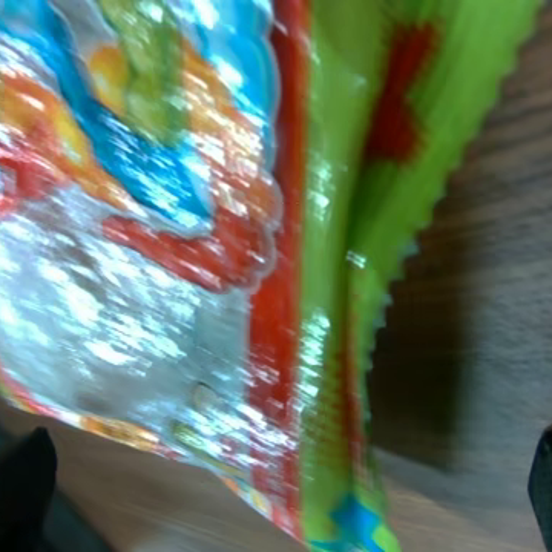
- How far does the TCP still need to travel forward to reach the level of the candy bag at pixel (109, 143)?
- 0.5 cm.
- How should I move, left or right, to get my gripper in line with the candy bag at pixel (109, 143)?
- Left.
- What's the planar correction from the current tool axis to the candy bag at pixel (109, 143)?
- Left 2.8 cm and up 5.8 cm.
